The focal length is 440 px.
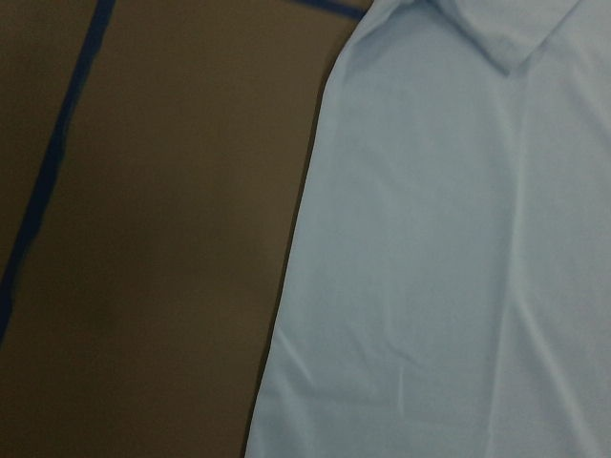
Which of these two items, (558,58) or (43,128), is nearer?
(43,128)

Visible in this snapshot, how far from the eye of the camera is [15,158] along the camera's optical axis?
0.809ft

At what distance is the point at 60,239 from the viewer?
244 mm

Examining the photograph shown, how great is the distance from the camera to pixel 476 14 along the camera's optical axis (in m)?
0.295

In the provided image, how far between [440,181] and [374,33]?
10.5 centimetres

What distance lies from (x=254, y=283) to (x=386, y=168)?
109mm

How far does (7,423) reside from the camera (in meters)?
0.228

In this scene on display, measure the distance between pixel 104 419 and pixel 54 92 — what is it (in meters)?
0.185

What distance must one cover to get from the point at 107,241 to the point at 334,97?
161mm

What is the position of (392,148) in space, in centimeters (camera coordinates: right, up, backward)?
(5.5, 5.3, -28.3)

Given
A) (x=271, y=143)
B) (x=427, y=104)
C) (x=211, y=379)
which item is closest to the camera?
(x=211, y=379)

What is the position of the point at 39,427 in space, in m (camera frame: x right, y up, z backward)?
(-0.140, -0.103, -0.232)

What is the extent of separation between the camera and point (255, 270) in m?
0.259

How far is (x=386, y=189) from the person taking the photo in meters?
0.279

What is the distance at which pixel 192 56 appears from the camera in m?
0.269

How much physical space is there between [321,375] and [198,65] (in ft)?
0.653

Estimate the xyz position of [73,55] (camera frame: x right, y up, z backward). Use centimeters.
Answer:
(-13.5, 10.2, -25.7)

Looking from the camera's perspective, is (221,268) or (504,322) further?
(504,322)

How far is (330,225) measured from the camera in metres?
0.270

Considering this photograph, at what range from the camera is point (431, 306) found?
0.274 metres

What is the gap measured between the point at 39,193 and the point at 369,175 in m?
0.191

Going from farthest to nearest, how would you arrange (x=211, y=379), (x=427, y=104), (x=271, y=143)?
(x=427, y=104)
(x=271, y=143)
(x=211, y=379)

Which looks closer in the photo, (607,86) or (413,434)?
(413,434)
